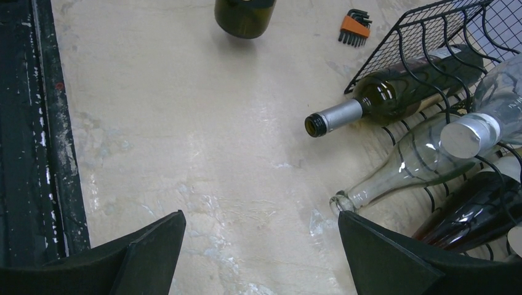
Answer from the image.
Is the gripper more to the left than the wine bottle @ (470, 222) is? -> yep
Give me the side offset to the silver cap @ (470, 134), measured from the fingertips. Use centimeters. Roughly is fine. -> right 17cm
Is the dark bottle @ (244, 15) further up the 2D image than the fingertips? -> yep
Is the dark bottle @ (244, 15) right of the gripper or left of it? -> left
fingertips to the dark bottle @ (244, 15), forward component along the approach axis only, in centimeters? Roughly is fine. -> around 27cm
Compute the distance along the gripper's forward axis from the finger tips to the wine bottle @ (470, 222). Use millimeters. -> around 81mm
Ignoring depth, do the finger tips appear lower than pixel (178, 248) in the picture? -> nope
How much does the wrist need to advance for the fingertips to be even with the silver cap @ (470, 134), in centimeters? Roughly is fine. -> around 8cm
